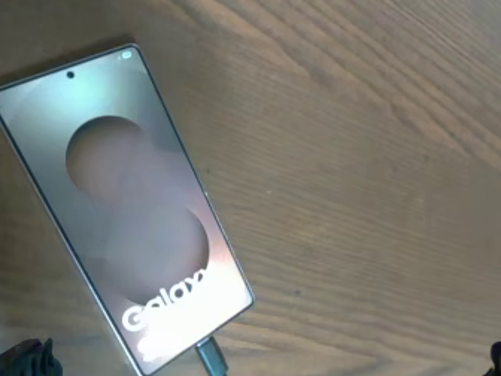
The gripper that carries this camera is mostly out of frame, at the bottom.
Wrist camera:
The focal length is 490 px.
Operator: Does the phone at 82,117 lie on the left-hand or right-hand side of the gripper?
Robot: Left.
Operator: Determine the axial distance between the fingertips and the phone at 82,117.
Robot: 164 mm.
